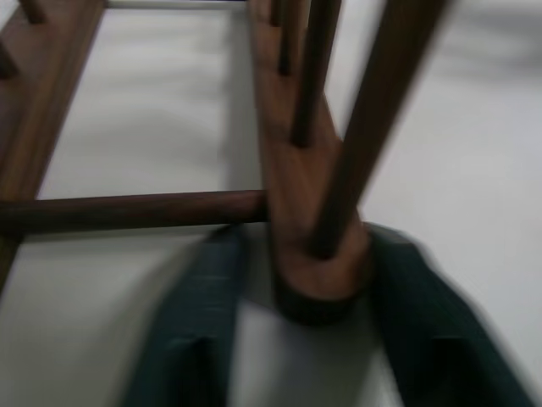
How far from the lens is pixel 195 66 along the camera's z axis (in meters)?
0.17

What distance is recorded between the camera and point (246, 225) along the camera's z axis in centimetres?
11.0

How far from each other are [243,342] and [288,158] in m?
0.06

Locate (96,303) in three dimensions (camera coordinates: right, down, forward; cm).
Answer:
(-4.9, 2.8, 9.3)

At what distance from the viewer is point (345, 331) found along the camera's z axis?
90 mm

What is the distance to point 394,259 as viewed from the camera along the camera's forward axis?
79 millimetres

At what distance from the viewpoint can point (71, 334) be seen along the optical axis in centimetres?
8.9

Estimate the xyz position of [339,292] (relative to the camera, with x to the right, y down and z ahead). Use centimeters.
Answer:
(1.7, 2.1, 8.0)

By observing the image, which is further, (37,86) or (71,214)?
(37,86)

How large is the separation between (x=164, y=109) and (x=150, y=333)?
0.11 metres

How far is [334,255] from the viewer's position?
85 mm

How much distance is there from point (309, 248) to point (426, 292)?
2.9 centimetres

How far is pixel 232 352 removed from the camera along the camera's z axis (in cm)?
7.7

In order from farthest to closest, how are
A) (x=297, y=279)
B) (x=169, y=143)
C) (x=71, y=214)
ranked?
(x=169, y=143), (x=71, y=214), (x=297, y=279)

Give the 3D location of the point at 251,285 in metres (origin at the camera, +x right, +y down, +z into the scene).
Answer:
(-0.005, 0.023, 0.096)

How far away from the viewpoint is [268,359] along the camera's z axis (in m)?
0.09

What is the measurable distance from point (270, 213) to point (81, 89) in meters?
0.12

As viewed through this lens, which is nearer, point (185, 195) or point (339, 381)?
point (339, 381)

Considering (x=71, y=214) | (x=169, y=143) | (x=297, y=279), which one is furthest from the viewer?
(x=169, y=143)

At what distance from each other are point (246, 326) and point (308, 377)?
2.1 centimetres

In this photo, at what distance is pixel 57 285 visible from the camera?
96mm

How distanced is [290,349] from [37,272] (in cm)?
7.7

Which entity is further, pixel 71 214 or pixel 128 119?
pixel 128 119
